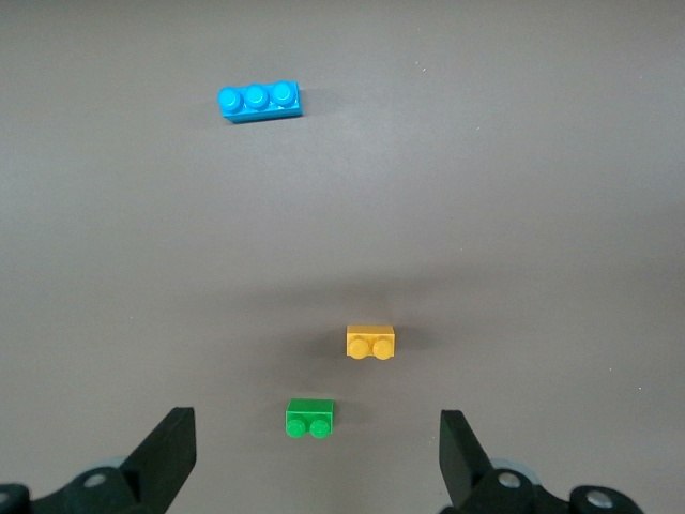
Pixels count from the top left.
<question>Which way would a fan aimed from the blue brick at x=255, y=102 at the small orange-yellow two-stud plastic brick at x=367, y=339 push the air, right or left as seen by the camera?
(A) right
(B) left</question>
<answer>A</answer>
<question>If you cropped rows off the top of the photo one at a time, which of the blue brick at x=255, y=102 or the small orange-yellow two-stud plastic brick at x=367, y=339 would disappear first?
(A) the blue brick
(B) the small orange-yellow two-stud plastic brick</question>
<answer>A</answer>
<question>If the picture loses rows of pixels from its bottom, does the green brick at x=307, y=414 outlast the blue brick at x=255, y=102?
(A) yes
(B) no</question>
<answer>B</answer>
<question>Excluding the object nearer the right edge of the view, which one remains, the blue brick at x=255, y=102 or the small orange-yellow two-stud plastic brick at x=367, y=339?
(A) the small orange-yellow two-stud plastic brick
(B) the blue brick</question>
<answer>B</answer>
